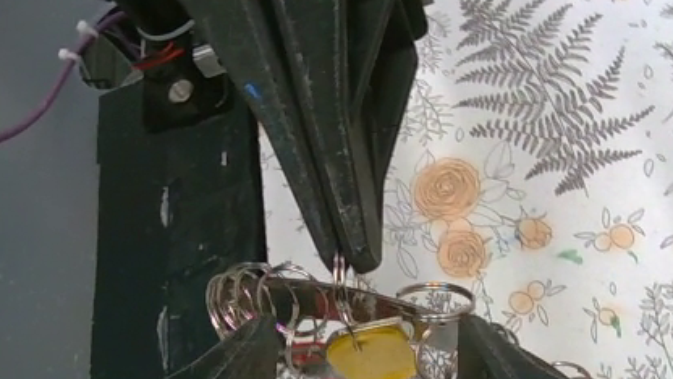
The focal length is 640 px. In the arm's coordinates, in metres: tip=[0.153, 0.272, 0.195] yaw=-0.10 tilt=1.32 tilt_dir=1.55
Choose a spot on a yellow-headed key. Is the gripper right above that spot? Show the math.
Yellow-headed key: pixel (371, 358)
Going straight down, the gripper lands at: (404, 366)
Gap right in the image ≈ -0.010 m
Gap up in the image ≈ 0.003 m
Image right, in the arm's axes = (cos(yaw), sin(yaw)) = (cos(-0.10), sin(-0.10)) = (0.995, -0.100)
Image up, in the arm's axes = (-sin(yaw), cos(yaw)) = (0.100, 0.995)
Move = gap right · image right + gap up · image up = -0.010 · (0.995, -0.100) + 0.003 · (0.100, 0.995) = (-0.010, 0.004) m
New position = tip + move = (0.153, 0.272) + (-0.010, 0.004) = (0.143, 0.276) m
Distance to move = √((-0.010)² + 0.004²) = 0.011 m
Lined up (within 0.02 m)? 0.011 < 0.02, so yes
